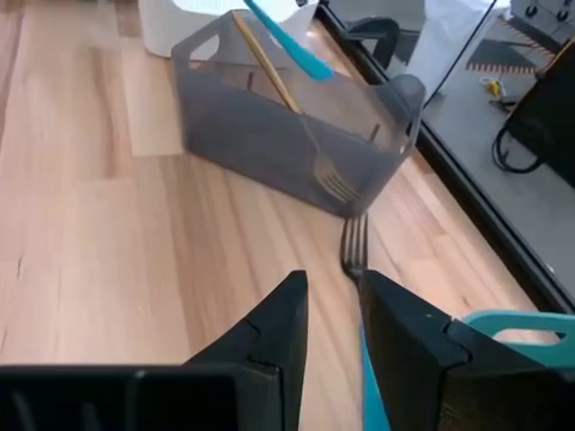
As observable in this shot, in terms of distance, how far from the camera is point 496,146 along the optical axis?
2.020m

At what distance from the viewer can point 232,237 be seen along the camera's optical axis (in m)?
0.294

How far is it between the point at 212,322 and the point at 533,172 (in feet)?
7.227

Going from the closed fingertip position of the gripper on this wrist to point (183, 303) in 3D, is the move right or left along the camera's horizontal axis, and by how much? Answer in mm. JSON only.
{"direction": "left", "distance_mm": 81}

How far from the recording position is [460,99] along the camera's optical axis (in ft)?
7.776

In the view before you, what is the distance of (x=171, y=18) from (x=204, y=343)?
0.338 metres

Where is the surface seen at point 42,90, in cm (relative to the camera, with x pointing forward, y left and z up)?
(35.7, 22.1, 11.3)

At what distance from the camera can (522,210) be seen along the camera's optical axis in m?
1.737

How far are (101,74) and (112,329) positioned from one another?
275 millimetres

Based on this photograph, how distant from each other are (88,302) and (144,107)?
20.6cm

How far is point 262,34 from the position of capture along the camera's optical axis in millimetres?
372

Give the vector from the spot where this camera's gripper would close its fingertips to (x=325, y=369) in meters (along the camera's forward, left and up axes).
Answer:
(0.132, -0.009, -0.077)

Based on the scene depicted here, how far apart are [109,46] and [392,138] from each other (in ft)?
1.055

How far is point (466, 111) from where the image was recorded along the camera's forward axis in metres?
2.277

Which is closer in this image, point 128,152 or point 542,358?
point 542,358

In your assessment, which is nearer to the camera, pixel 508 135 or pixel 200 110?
pixel 200 110

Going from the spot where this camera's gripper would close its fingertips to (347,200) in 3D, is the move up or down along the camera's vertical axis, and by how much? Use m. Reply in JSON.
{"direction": "up", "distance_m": 0.032}

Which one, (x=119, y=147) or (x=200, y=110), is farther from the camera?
(x=119, y=147)

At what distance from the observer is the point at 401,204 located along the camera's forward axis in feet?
1.187

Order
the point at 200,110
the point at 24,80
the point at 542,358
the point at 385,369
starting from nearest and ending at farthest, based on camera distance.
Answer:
the point at 385,369, the point at 542,358, the point at 200,110, the point at 24,80

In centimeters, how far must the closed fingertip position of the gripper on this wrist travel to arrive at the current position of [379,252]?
21.6

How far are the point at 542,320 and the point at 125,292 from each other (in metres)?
0.244

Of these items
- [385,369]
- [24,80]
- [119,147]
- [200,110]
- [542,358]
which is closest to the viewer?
[385,369]

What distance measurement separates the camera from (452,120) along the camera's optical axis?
216.8cm

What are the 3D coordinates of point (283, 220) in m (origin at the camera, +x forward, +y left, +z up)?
(0.315, 0.003, -0.004)

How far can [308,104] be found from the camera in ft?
1.330

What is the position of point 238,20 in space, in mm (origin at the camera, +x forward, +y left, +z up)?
(357, 44, 179)
